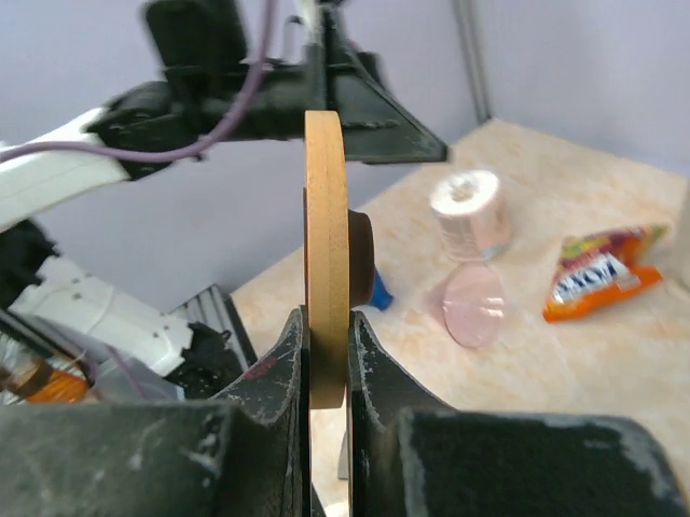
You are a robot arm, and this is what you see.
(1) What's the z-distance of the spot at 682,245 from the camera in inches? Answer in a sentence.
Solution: Its depth is about 18.0 in.
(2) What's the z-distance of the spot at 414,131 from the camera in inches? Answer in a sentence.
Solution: Its depth is about 10.9 in.
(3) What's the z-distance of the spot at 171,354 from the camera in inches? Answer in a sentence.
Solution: Its depth is about 21.2 in.
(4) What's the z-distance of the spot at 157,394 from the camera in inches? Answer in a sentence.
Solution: Its depth is about 29.0 in.
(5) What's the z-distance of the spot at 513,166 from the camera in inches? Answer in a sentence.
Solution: Its depth is about 31.6 in.
